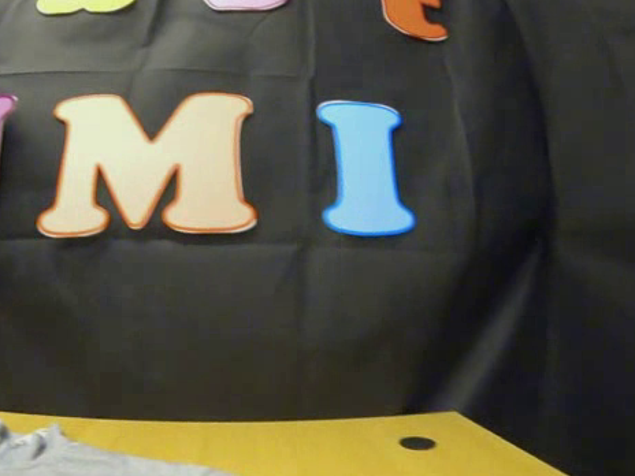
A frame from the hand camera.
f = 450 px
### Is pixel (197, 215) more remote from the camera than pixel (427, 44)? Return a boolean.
false

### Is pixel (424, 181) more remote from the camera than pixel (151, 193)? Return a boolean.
true

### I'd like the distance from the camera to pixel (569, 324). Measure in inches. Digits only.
30.5

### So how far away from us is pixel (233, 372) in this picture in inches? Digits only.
27.1

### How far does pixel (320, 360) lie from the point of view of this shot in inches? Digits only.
28.3

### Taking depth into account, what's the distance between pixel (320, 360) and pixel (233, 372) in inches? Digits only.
6.0

